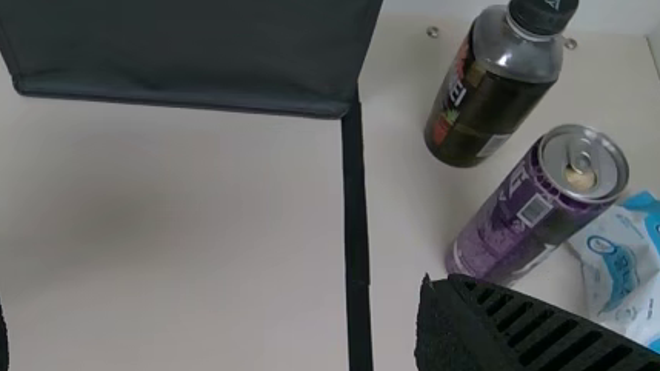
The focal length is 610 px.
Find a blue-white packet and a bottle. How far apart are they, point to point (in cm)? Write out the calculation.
Blue-white packet: at (654, 280), depth ≈ 42.1 cm
Bottle: at (499, 79), depth ≈ 43.0 cm
Gap across the image ≈ 17.9 cm
Depth gap = 43.0 − 42.1 = 0.9 cm
Straight-line distance = √(gap across the image² + depth gap²) = √(17.9² + 0.9²) = 17.9 cm
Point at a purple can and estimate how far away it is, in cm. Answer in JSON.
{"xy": [533, 210], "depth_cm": 36.8}
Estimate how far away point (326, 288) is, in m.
0.47
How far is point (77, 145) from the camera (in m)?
0.51
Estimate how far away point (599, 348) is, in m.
0.08
